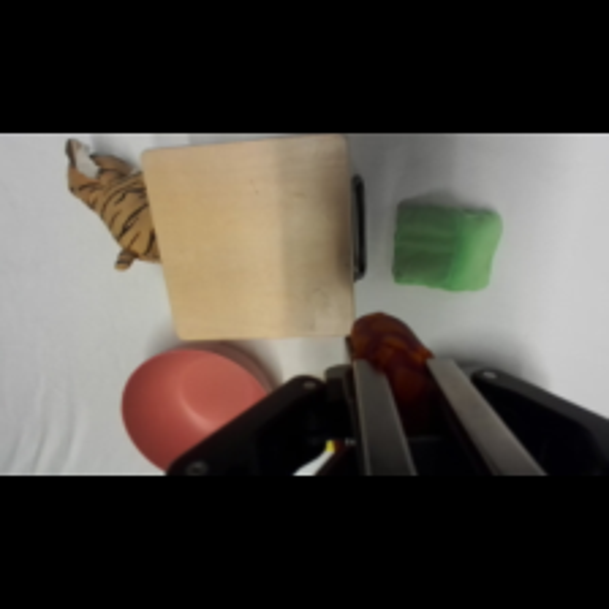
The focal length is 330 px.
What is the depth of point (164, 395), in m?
0.401
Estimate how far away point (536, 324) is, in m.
0.357
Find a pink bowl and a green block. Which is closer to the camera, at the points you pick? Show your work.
Pink bowl: at (175, 401), depth ≈ 41.1 cm
Green block: at (444, 248), depth ≈ 30.2 cm
Comparison: 30.2 < 41.1
Closer to the camera: green block
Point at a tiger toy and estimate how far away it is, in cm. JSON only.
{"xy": [110, 186], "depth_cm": 29.4}
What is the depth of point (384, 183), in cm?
32.7
